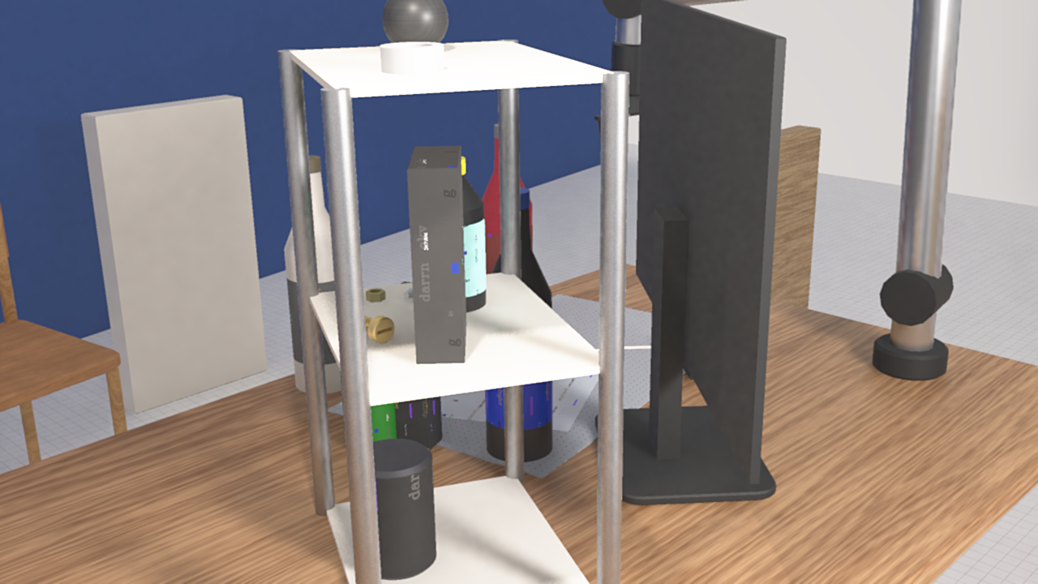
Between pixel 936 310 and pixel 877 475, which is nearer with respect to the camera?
pixel 877 475

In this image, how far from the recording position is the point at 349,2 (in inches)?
178.13

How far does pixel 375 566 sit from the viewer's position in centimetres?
85.4

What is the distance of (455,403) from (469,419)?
0.171 feet

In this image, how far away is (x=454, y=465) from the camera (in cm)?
122.3

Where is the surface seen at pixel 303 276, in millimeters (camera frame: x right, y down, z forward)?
(-204, -15, 1039)

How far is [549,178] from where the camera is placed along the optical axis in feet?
19.58

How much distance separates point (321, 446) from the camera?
43.16 inches

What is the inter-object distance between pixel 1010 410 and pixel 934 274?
0.629 feet

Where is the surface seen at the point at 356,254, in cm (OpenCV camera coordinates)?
(-11.5, -2.7, 77.4)

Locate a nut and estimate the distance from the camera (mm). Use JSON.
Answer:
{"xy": [375, 295], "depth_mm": 1027}

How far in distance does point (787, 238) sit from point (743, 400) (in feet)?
8.00

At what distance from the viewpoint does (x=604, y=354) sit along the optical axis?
2.835 ft

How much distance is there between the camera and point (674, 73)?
1.17 meters

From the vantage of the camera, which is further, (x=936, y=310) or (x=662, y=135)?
(x=936, y=310)

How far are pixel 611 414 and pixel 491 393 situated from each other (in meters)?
0.35

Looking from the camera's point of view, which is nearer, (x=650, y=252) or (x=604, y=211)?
(x=604, y=211)

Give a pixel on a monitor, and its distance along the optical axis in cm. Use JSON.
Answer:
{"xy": [705, 253], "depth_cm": 105.5}

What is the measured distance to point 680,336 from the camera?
115.9 cm
